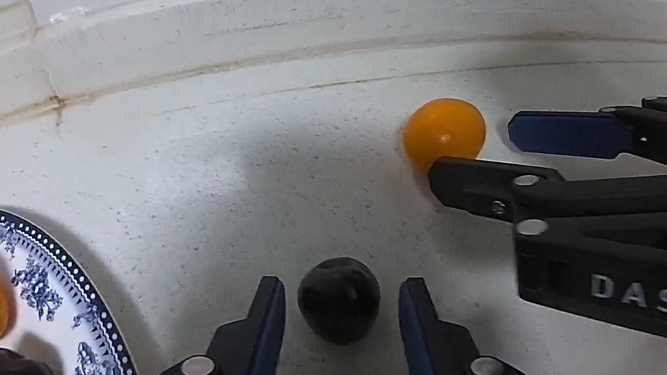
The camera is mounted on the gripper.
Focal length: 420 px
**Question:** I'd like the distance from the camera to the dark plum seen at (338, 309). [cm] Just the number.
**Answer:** 12

